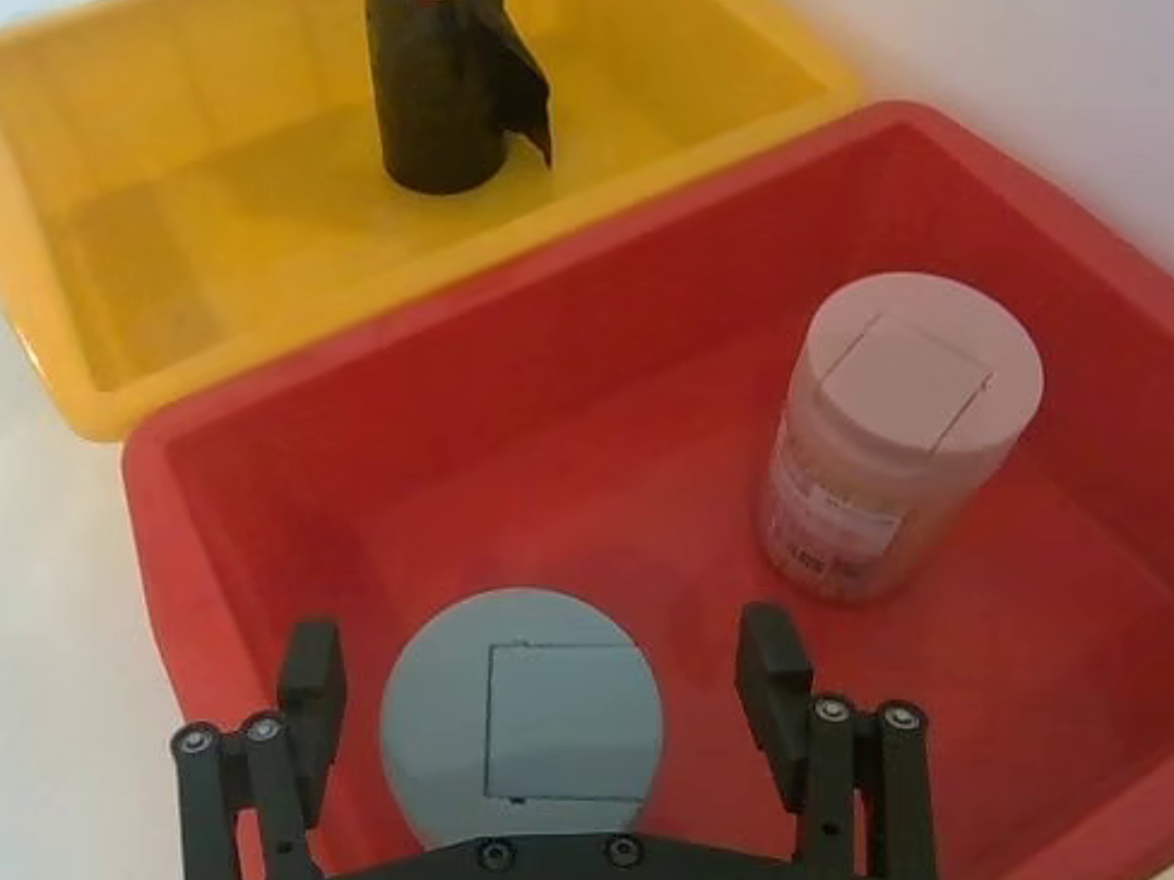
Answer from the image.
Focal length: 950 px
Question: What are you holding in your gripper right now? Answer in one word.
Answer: Nothing

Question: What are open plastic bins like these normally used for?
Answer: Storing or sorting items

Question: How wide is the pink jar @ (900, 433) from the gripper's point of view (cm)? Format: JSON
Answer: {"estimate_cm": 4.6}

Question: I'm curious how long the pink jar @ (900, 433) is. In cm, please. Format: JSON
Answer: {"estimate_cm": 8.4}

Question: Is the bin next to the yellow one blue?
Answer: No, the bin next to the yellow one is red.

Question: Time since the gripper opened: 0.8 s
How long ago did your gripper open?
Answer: 0.8 s ago

